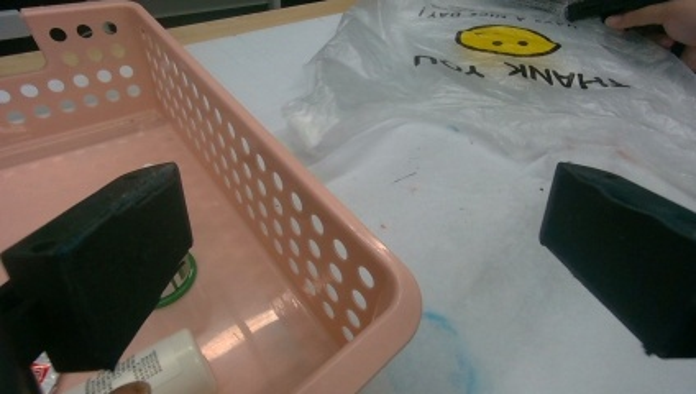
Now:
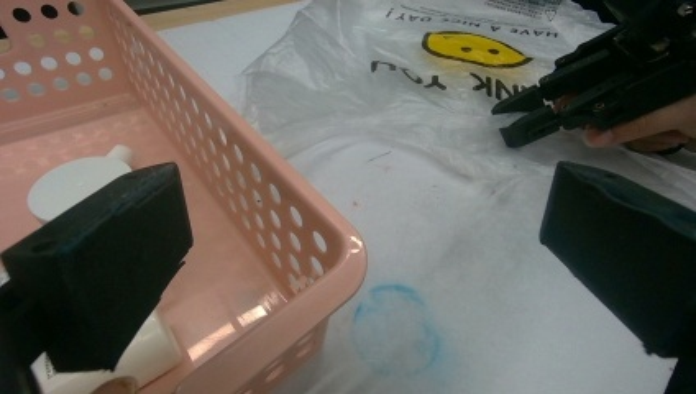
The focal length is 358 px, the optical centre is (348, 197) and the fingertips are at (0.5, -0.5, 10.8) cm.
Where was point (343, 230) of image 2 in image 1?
[393, 268]
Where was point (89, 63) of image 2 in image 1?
[119, 80]
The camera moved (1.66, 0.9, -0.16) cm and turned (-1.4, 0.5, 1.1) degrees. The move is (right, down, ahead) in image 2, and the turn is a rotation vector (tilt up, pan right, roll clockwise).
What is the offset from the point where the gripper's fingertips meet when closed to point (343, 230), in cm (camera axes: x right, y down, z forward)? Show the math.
In image 1: (393, 268)
Lens distortion: small
With the camera's turn undone = (393, 268) rotated by (1.4, -0.5, -1.1) degrees = (391, 258)
Shift in x = 391 − 343 = 48 px
Pixels from centre = 391 − 348 = 43 px
Depth = (focal length × move right − pixels from centre × move ahead) ÷ shift = (358 × 1.66 − 43 × (-0.16)) ÷ 48 = (594.28 − (-6.88)) ÷ 48 = 601.16 ÷ 48 = 12.5 cm
Right of the camera = (x − centre x) × depth ÷ focal length = (343 − 348) × 12.5 ÷ 358 = -0.2 cm
Down from the camera = (y − centre y) × depth ÷ focal length = (230 − 197) × 12.5 ÷ 358 = 1.2 cm
Offset = (right, down, depth) − fingertips = (-0.2, 1.2, 12.5) − (0.5, -0.5, 10.8) = (-0.7, 1.7, 1.7) cm
Between the fingers? no
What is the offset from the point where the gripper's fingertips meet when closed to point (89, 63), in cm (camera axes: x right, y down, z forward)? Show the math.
In image 1: (119, 80)
Lens distortion: small
With the camera's turn undone = (119, 80) rotated by (1.4, -0.5, -1.1) degrees = (110, 74)
Shift in x = 110 − 89 = 21 px
Pixels from centre = 110 − 348 = -238 px
Depth = (focal length × move right − pixels from centre × move ahead) ÷ shift = (358 × 1.66 − (-238) × (-0.16)) ÷ 21 = (594.28 − 38.08) ÷ 21 = 556.2 ÷ 21 = 26.5 cm
Right of the camera ≈ -19.4 cm
Down from the camera ≈ -10.1 cm
Offset = (right, down, depth) − fingertips = (-19.4, -10.1, 26.5) − (0.5, -0.5, 10.8) = (-19.9, -9.6, 15.7) cm
Between the fingers? no
